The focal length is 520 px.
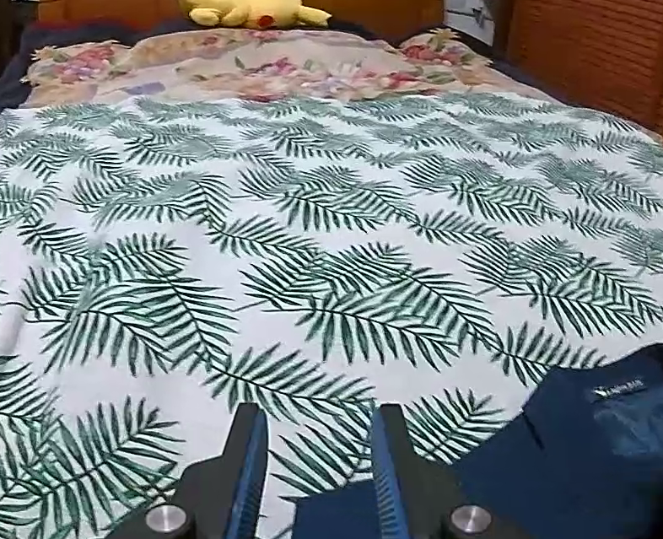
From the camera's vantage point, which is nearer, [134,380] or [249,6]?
[134,380]

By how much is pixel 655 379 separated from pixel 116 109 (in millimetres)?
906

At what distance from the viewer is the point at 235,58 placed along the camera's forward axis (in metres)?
1.318

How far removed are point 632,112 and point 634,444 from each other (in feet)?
3.715

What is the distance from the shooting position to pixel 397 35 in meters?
1.729

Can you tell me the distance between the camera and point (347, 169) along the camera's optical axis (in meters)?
0.665

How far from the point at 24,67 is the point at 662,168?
4.876 ft

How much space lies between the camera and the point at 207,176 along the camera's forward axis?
58.4cm

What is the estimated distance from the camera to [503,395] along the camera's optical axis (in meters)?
0.338

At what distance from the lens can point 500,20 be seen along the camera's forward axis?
157.6 cm

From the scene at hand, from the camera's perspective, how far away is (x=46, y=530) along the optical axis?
8.44 inches

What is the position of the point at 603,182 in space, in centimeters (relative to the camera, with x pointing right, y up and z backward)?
(40.6, 13.2, -69.3)

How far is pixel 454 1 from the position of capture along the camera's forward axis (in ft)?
6.262

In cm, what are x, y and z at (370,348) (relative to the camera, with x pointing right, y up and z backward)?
(2.8, -5.7, -37.0)

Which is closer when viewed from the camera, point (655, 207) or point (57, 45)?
point (655, 207)

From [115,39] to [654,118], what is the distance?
4.893 ft

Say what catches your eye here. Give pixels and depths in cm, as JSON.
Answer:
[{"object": "dark blue garment", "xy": [570, 469], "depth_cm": 25.5}, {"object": "fern-print bedspread", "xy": [243, 248], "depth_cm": 47.5}]

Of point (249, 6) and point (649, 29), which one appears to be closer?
point (649, 29)
